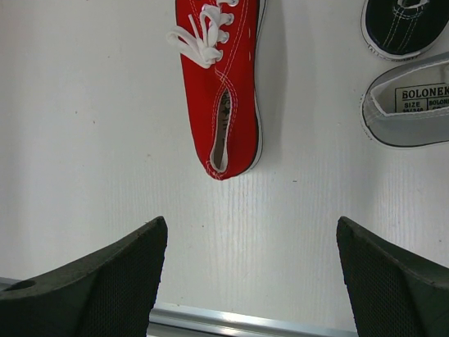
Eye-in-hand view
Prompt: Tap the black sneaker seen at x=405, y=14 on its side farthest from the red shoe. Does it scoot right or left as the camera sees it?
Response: left

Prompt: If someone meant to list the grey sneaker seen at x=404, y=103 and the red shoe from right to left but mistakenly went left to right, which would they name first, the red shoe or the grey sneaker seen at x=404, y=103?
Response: the red shoe

